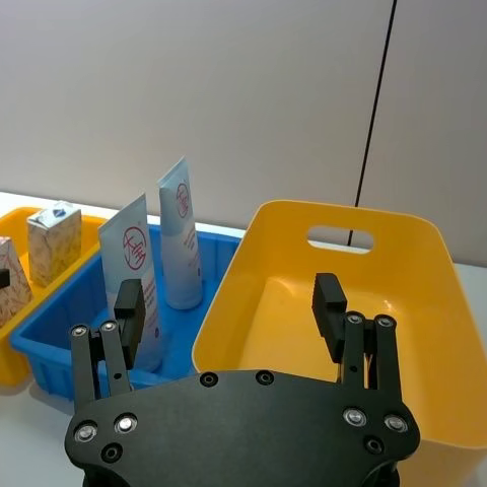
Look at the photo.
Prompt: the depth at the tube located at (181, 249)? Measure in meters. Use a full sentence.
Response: In camera coordinates, the tube located at (181, 249) has a depth of 0.411 m.

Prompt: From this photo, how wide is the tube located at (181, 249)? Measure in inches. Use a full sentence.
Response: To grasp the tube located at (181, 249), the gripper must open about 1.6 in.

